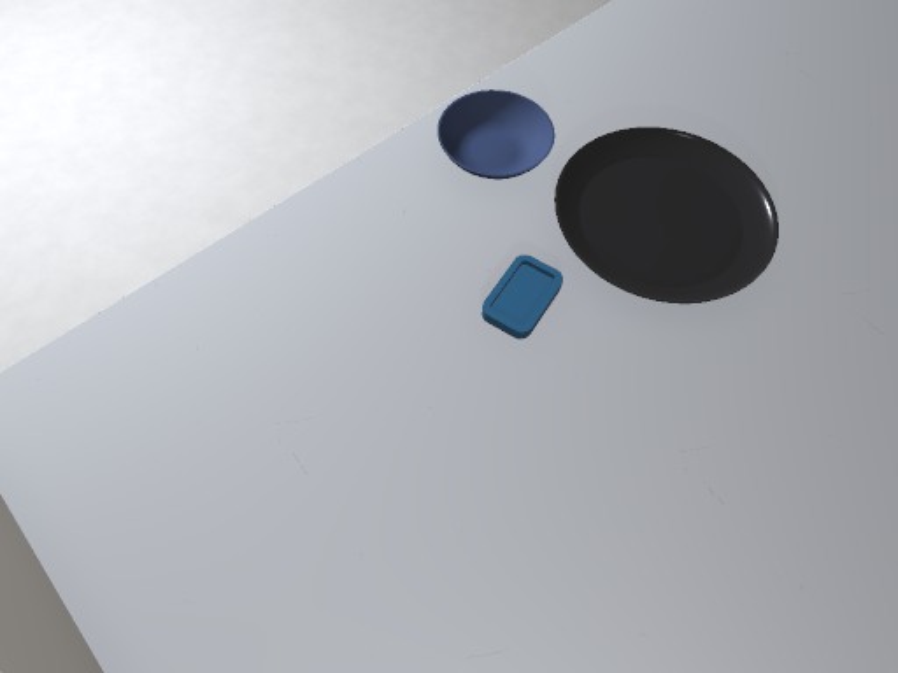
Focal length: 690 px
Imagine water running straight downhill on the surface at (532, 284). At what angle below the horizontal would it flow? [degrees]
0
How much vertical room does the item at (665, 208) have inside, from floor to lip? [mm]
21
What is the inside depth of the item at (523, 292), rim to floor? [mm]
8
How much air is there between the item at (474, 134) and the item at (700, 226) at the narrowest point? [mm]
25
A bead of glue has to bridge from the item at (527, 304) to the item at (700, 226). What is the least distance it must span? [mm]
28
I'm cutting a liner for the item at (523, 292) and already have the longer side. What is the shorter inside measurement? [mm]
46
